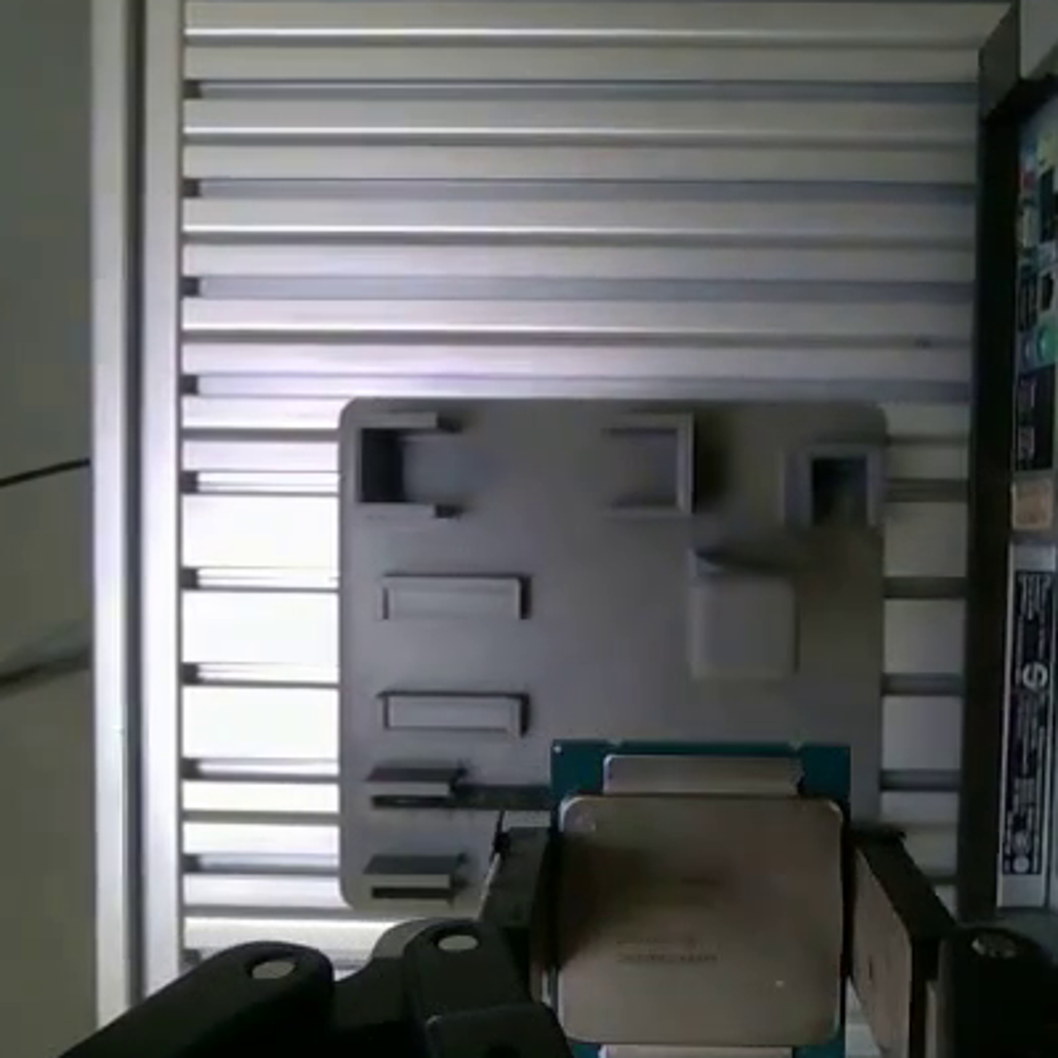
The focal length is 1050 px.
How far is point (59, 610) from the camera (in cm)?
129.6
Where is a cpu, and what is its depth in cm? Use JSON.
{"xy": [700, 907], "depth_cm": 15.7}
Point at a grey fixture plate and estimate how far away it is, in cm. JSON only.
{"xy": [567, 535], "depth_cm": 42.0}
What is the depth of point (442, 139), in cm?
42.2
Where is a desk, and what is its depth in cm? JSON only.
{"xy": [567, 160], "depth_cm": 42.1}
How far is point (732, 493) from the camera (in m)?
0.418
